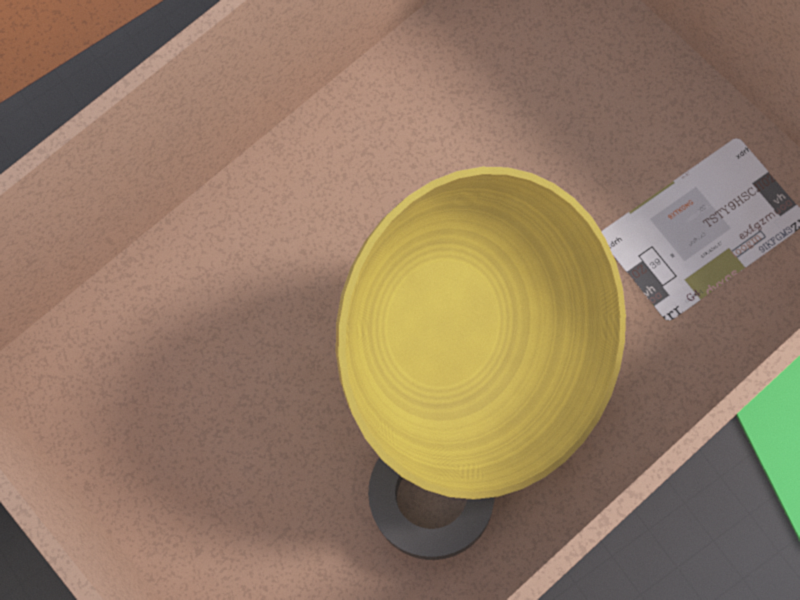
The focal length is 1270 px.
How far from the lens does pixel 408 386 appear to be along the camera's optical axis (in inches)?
21.98

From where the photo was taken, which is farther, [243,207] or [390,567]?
[243,207]

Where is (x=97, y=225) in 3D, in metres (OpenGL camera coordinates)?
(-0.138, 0.034, -0.577)

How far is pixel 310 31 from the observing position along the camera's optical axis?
1.903ft

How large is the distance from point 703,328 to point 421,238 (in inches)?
5.67

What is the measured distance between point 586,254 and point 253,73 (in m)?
0.17

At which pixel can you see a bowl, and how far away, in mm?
(481,332), 573 mm

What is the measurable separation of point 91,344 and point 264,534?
0.406 feet

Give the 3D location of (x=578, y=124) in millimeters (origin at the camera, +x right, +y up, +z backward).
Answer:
(88, 86, -624)

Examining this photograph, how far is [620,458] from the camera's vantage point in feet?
1.89

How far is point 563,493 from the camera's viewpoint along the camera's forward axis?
574 millimetres

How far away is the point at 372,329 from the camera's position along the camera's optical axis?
0.55 m

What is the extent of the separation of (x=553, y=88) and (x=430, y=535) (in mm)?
230

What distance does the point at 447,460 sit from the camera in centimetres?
54.8

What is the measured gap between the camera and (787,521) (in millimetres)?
571

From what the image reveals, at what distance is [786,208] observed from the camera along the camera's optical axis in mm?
606

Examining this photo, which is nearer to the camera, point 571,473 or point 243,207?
point 571,473

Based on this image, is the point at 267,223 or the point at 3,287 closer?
the point at 3,287
